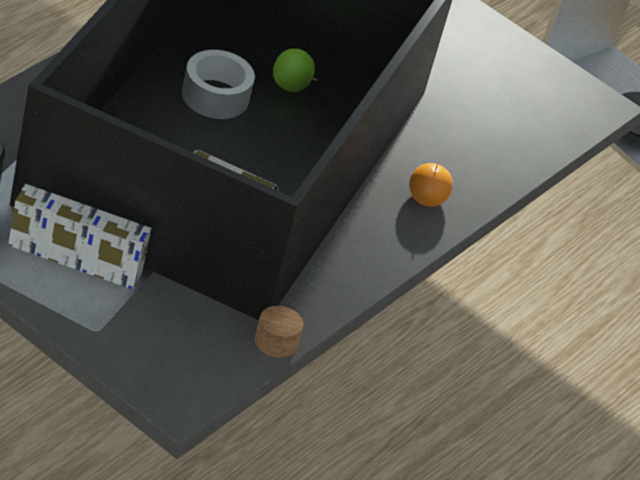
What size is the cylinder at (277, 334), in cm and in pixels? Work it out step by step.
Physical size ≈ 6.7 cm
Edge pixels: (272, 355), (285, 307)
Size in pixels = sqrt((285 - 272)^2 + (355 - 307)^2) = 50 px
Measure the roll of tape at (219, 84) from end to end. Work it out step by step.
Physical size ≈ 9.7 cm
Edge pixels: (185, 77), (250, 91)
Size in pixels = sqrt((250 - 185)^2 + (91 - 77)^2) = 66 px
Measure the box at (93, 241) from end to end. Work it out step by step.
Physical size ≈ 18.8 cm
Edge pixels: (13, 213), (144, 259)
Size in pixels = sqrt((144 - 13)^2 + (259 - 213)^2) = 139 px
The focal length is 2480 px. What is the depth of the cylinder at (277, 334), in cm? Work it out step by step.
Distance from the camera = focal length * physical size / size in pixels = 2480 * 6.7 / 50 = 332.3 cm
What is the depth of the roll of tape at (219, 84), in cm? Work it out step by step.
Distance from the camera = focal length * physical size / size in pixels = 2480 * 9.7 / 66 = 364.5 cm
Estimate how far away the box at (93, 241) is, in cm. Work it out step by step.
Distance from the camera = focal length * physical size / size in pixels = 2480 * 18.8 / 139 = 335.4 cm
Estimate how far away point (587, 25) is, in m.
5.014
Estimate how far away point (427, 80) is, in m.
3.799
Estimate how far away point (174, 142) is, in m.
3.620
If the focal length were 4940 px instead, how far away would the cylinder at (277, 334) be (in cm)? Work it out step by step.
Distance from the camera = focal length * physical size / size in pixels = 4940 * 6.7 / 50 = 662.0 cm
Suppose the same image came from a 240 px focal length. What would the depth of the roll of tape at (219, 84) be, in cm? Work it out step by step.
Distance from the camera = focal length * physical size / size in pixels = 240 * 9.7 / 66 = 35.3 cm
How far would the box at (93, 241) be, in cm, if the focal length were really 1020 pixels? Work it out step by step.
Distance from the camera = focal length * physical size / size in pixels = 1020 * 18.8 / 139 = 138.0 cm
